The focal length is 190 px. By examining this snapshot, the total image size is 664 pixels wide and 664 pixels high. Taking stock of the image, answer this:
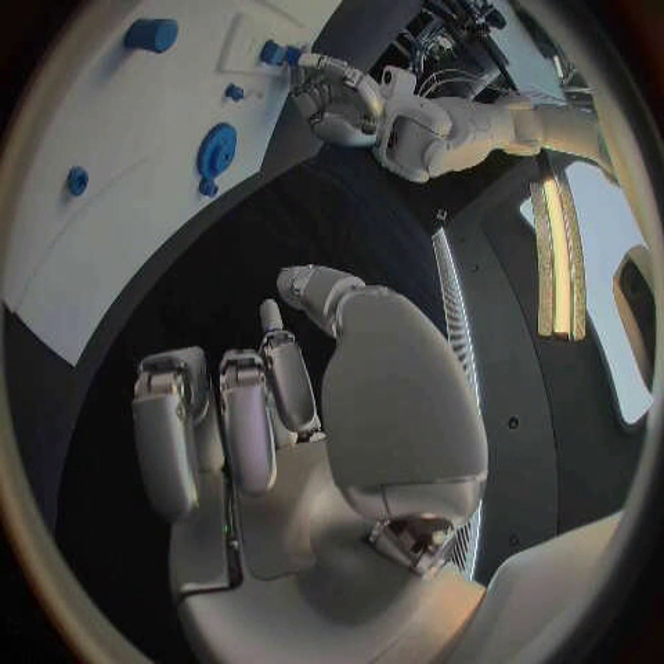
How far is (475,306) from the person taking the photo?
162.4 centimetres

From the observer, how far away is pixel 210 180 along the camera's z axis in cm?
17.8

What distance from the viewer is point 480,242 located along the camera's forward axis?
67.44 inches

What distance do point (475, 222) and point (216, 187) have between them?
111.84 inches

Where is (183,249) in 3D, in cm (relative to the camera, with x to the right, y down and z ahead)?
(-22.6, -10.4, 23.3)

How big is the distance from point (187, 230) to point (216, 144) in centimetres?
12.2

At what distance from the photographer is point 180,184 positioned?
0.475ft

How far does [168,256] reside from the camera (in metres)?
0.204

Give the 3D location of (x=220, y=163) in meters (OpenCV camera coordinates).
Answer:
(-0.126, -0.160, 0.166)

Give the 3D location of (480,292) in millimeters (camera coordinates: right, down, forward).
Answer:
(1661, -341, 1600)

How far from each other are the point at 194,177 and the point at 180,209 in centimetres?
3.6

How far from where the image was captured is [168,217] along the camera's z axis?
0.156m

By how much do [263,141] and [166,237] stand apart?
0.200 metres

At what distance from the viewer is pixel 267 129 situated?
0.225 m

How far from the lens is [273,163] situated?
1.122ft

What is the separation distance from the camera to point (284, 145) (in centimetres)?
32.9
